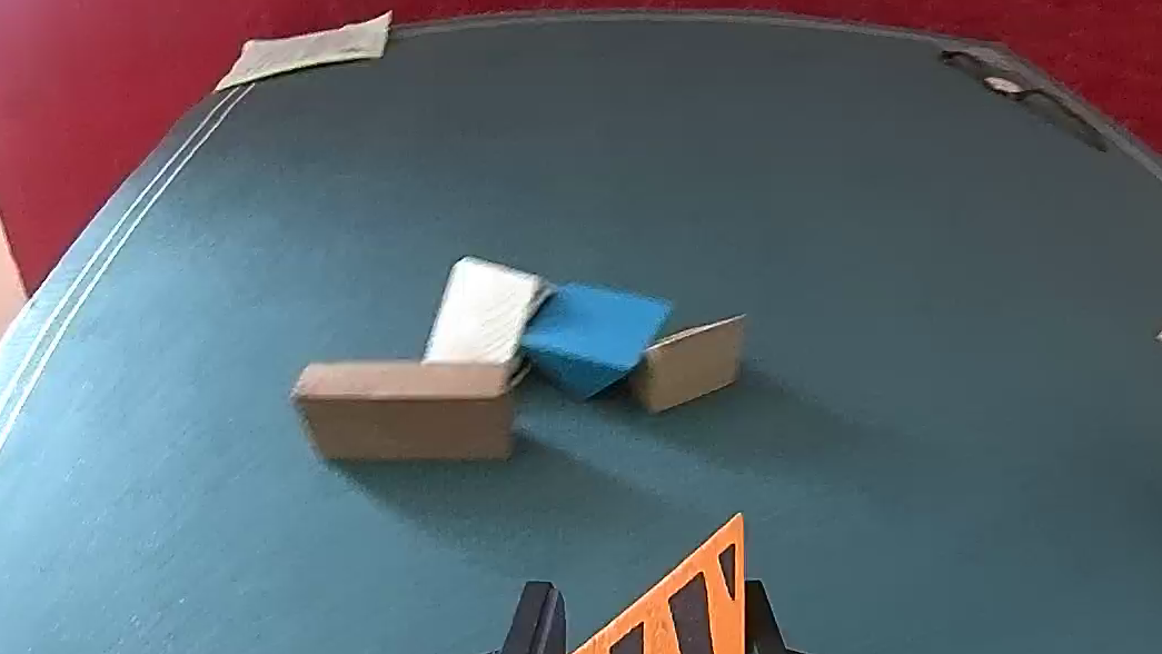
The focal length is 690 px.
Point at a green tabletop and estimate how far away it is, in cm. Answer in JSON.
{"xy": [868, 264], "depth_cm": 26.9}
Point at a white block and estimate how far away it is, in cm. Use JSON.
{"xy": [485, 325], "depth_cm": 20.2}
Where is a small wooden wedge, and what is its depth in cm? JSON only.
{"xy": [692, 364], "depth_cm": 19.9}
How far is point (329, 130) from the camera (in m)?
0.351
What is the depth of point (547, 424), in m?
0.199
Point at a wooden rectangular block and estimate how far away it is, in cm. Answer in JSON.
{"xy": [408, 409], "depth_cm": 17.1}
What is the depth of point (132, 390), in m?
0.201
